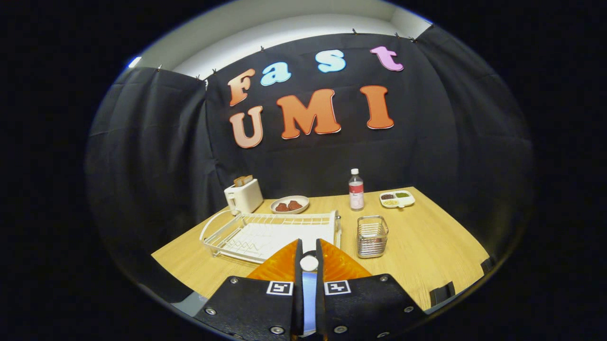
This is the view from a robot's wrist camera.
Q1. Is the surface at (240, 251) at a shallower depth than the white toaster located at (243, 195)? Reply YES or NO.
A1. YES

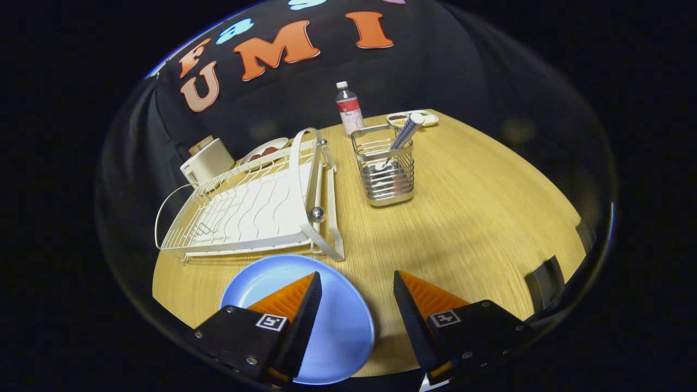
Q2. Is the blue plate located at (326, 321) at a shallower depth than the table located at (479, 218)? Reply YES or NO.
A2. YES

